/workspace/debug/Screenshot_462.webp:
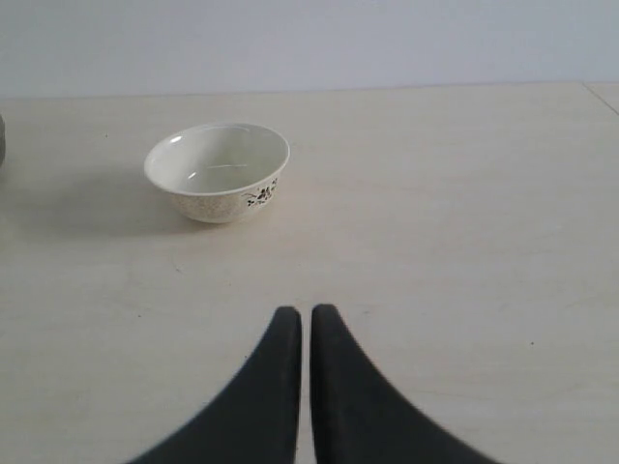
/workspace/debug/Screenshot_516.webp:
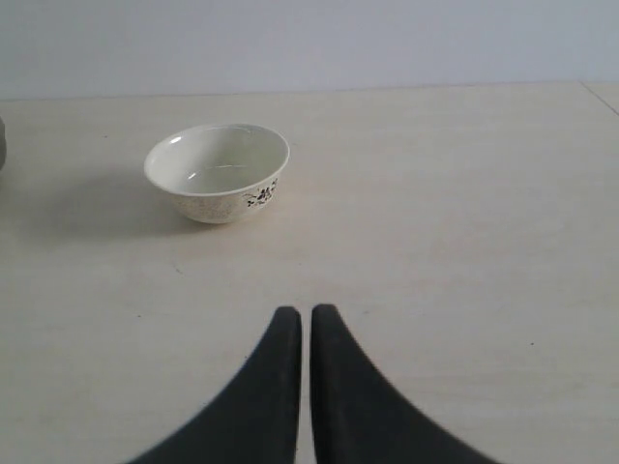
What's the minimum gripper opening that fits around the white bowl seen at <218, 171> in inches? 4.4 inches
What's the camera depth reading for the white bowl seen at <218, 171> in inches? 18.6 inches
